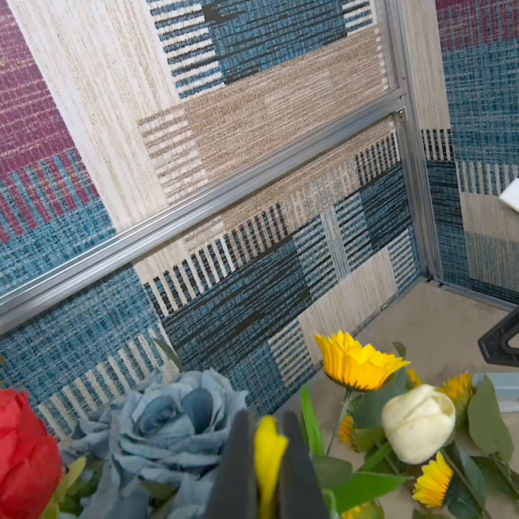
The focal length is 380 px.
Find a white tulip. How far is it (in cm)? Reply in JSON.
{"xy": [419, 413], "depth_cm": 22.2}
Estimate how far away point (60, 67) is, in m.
0.418
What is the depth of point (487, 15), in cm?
56.4
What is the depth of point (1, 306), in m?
0.396
